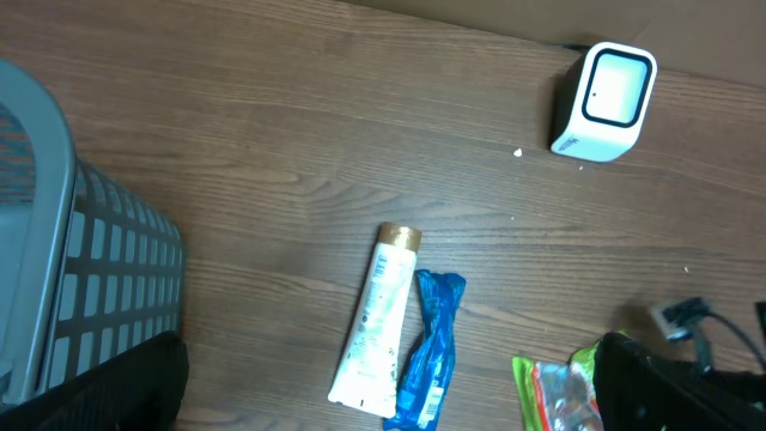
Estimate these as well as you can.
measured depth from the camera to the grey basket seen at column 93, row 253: 24.5 cm.
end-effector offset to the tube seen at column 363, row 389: 2.4 cm to the left / 29.2 cm down / 23.3 cm forward.
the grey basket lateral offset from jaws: 18.4 cm to the left.
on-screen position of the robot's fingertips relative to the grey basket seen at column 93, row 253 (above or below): Below.
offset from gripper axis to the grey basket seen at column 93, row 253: 18.4 cm to the left / 5.6 cm down.
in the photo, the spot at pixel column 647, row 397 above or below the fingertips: Below.
